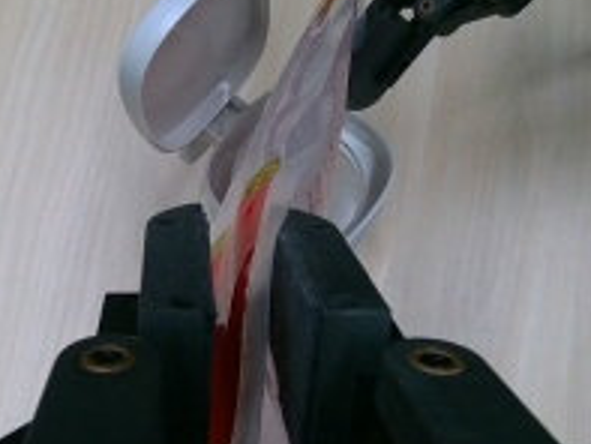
How far away does the spot at pixel (295, 295) sit from the point where this was shot? (in inches) No need to be exact.
4

Between the spot at pixel (52, 352) and the spot at pixel (319, 391), what's the distance? (in inches) No need to be exact.
13

The spot at pixel (52, 352) or the spot at pixel (388, 388): which one is nearer the camera?
spot at pixel (388, 388)

Depth of the spot at pixel (1, 334) from the viewer? (in inches) No need to be exact.
14

I'm wondering how far the spot at pixel (295, 295) is from the spot at pixel (1, 334). (in inches) No need to be exact.
13

